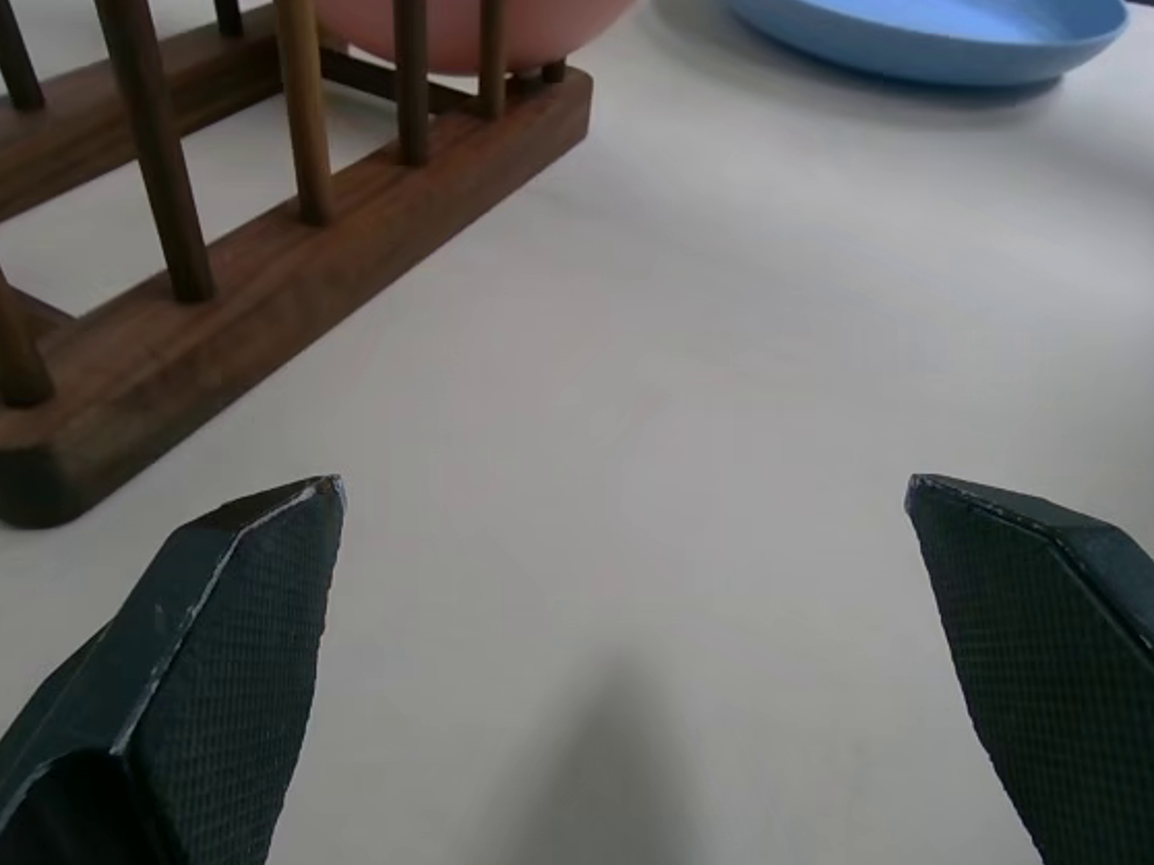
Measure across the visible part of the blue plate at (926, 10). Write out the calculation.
Physical span ≈ 17.3 cm
Endpoints: (733, 10), (1126, 10)
Span in the image = 1126 - 733 = 393 px
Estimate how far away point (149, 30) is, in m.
0.136
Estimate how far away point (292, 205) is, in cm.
19.6
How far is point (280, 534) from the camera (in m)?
0.083
